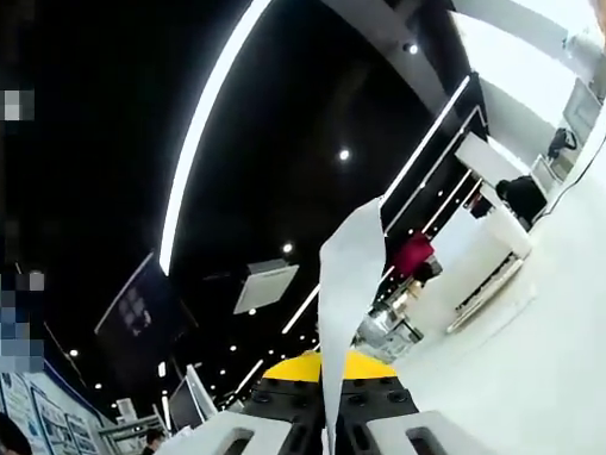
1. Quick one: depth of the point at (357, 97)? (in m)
Approximately 2.573 metres
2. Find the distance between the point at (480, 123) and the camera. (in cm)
Approximately 441.2 centimetres
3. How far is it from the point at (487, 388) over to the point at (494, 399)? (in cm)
Approximately 3.4 centimetres
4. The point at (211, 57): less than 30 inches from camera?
No
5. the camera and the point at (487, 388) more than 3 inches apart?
Yes
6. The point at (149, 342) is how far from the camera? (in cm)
Approximately 76.6 centimetres
